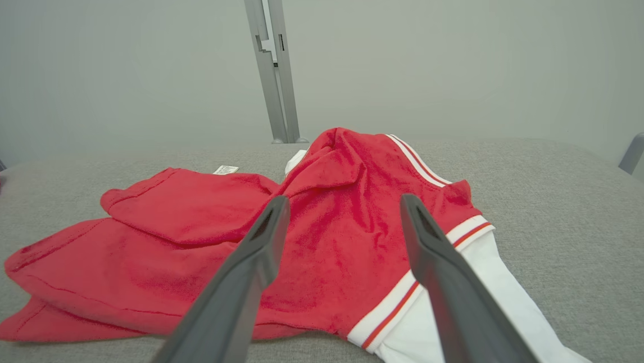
### What's the spatial distance between the garment at pixel [323, 245] and the spot at [53, 349]? Give it in mm. A rough figure will do. Say it as you would aloud.
two hundred eighteen millimetres

### Is the spot at [134, 162] or is the garment at pixel [323, 245] the farther one from the camera?
the spot at [134, 162]

### Not the pixel distance, the real one: how far is the spot at [400, 287] from the spot at [408, 174]? Give it in mm. A rough figure will do. Say it as you would aloud.
one hundred forty-one millimetres

### How far from the spot at [232, 230] is the spot at [198, 110]? Give it in mm. A rough figure will do. Say it as you would aloud.
six hundred twenty-three millimetres

### Which is at a greater distance from the camera, the spot at [400, 287] or the spot at [515, 118]?
the spot at [515, 118]

### Would you say the spot at [232, 230] sits under 600 millimetres away from the camera? (yes/no)
yes

